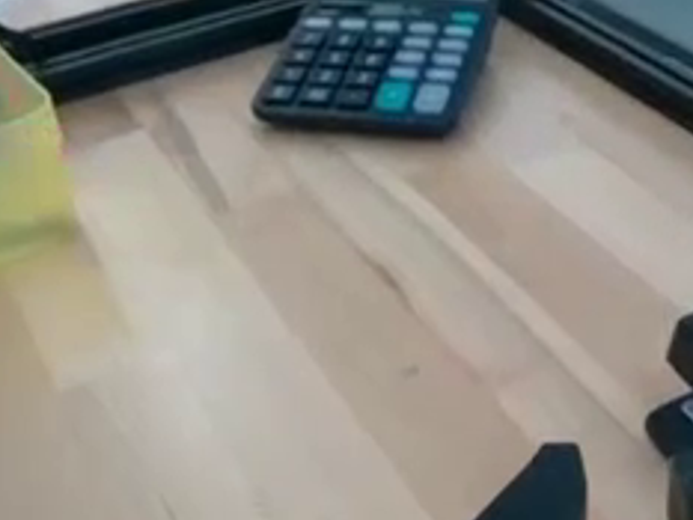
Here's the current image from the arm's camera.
the spot at pixel (322, 138) depth: 57cm
range to the spot at pixel (173, 352): 43cm
Distance (the spot at pixel (75, 54), the spot at pixel (661, 468)): 46cm
depth order the spot at pixel (123, 218) vs the spot at pixel (661, 468) - farther: The spot at pixel (123, 218)
the spot at pixel (75, 54) distance from lens: 64cm
more distant: the spot at pixel (129, 57) or the spot at pixel (643, 7): The spot at pixel (643, 7)
